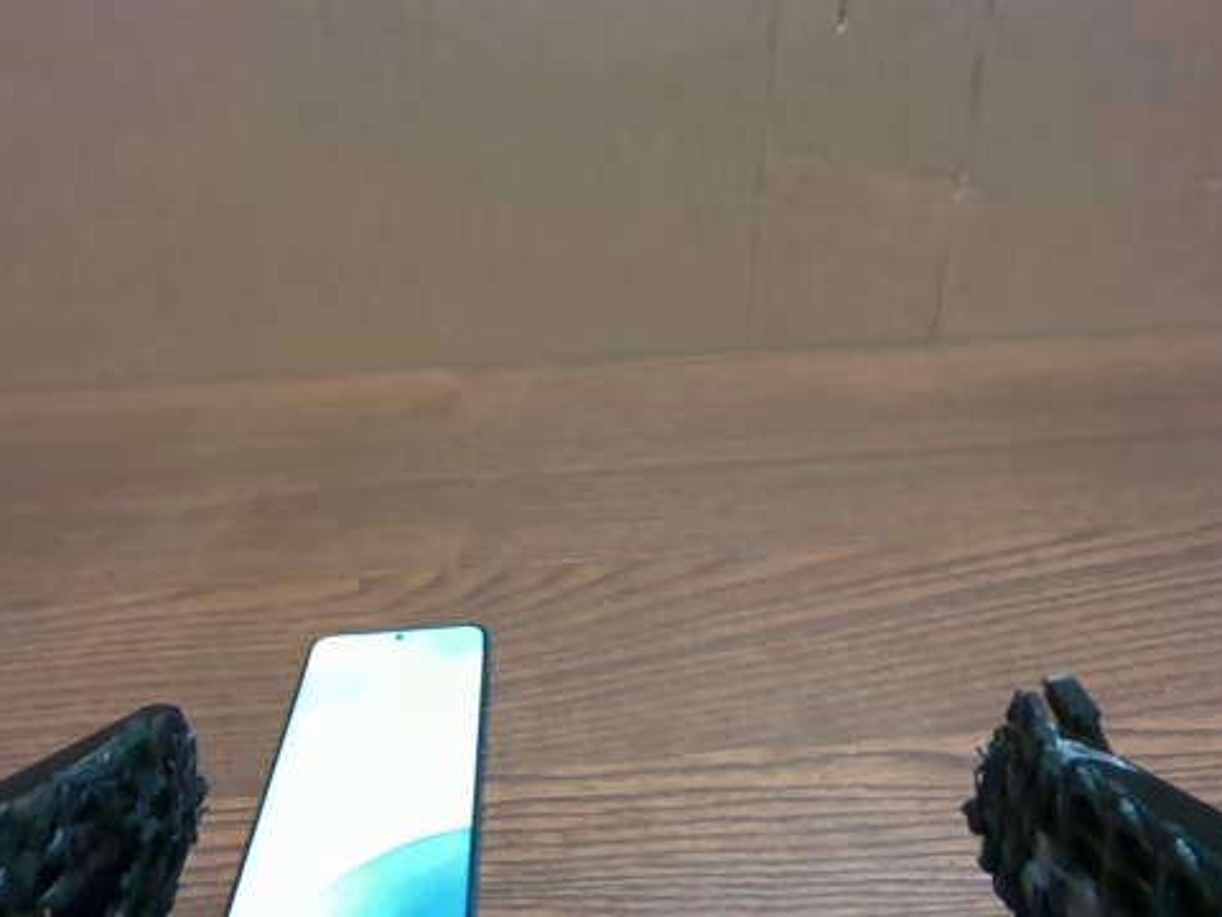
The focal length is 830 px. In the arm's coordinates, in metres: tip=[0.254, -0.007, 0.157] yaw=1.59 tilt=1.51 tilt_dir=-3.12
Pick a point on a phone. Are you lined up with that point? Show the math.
Phone: pixel (362, 849)
Going straight down, the gripper lands: below the image
Gap right in the image ≈ -0.080 m
Gap up in the image ≈ 0.106 m
Image right, in the arm's axes = (cos(yaw), sin(yaw)) = (cos(1.59), sin(1.59)) = (-0.019, 1.000)
Image up, in the arm's axes = (-sin(yaw), cos(yaw)) = (-1.000, -0.019)
Move = gap right · image right + gap up · image up = -0.080 · (-0.019, 1.000) + 0.106 · (-1.000, -0.019) = (-0.104, -0.082) m
Target = tip + move = (0.254, -0.007) + (-0.104, -0.082) = (0.150, -0.089) m
Distance to move = √((-0.104)² + (-0.082)²) = 0.132 m
Lined up (within 0.02 m)? 0.132 ≥ 0.02, so no
